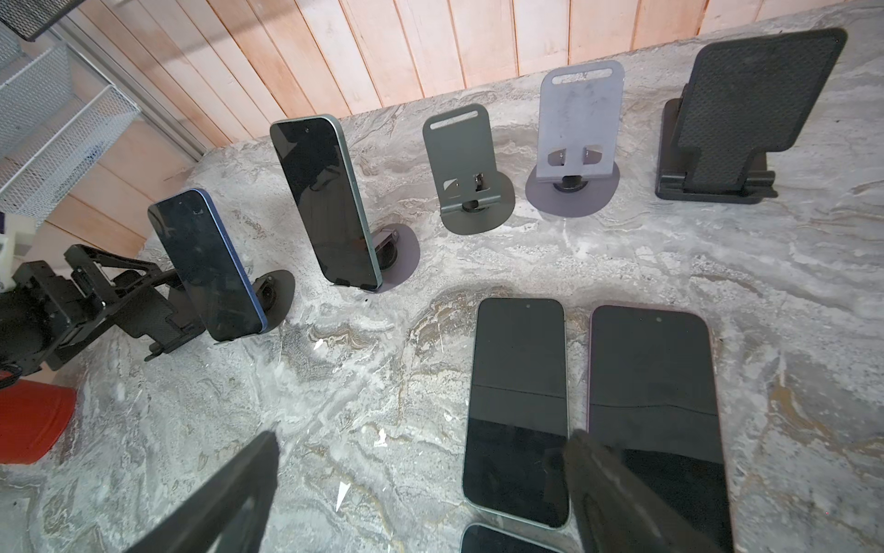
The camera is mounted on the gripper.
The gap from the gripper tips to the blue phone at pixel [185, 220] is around 32.9 centimetres.
